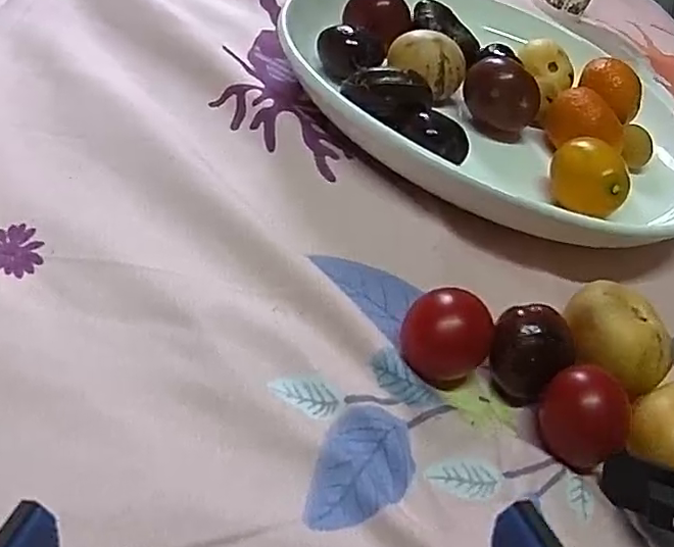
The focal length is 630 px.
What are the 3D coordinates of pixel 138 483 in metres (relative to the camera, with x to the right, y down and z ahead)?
(-0.054, 0.057, 0.159)

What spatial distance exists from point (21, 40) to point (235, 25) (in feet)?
0.423

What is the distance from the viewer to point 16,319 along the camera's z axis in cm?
18.6

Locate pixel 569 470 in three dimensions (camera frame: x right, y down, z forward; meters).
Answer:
(0.078, 0.063, 0.191)

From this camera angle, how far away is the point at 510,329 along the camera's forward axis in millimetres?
205

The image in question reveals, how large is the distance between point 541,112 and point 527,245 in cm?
10.8

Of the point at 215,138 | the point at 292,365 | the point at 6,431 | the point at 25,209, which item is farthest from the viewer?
the point at 215,138

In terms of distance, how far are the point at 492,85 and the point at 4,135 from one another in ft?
0.770

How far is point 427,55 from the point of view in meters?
0.310

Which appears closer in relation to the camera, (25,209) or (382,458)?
(382,458)

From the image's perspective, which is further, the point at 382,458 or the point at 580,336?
the point at 580,336

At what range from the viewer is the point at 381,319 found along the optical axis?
22.1 cm

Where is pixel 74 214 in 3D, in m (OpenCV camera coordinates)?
(-0.100, -0.024, 0.225)

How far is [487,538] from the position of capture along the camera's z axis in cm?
16.8

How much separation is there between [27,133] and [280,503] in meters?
0.200

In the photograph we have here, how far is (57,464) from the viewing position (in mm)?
156

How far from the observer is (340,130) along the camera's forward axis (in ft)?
0.942

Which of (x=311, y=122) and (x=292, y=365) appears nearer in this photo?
(x=292, y=365)

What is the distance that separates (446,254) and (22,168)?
0.587 feet

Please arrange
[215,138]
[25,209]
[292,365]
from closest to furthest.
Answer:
[292,365], [25,209], [215,138]

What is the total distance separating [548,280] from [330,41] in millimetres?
161

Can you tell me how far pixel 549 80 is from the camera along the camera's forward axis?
34.5cm

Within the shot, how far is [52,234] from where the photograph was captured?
0.709 ft
